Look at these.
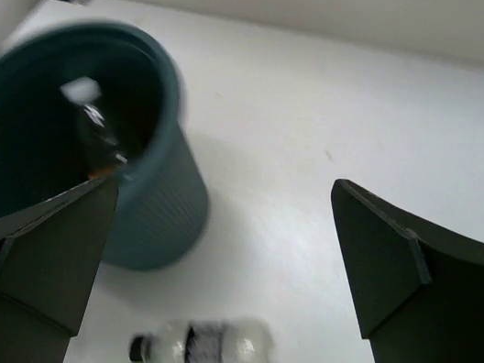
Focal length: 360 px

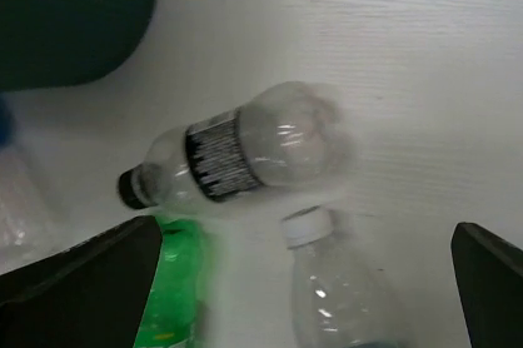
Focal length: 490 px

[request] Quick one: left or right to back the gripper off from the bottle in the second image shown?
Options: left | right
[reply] left
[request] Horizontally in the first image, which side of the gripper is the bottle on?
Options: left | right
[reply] left
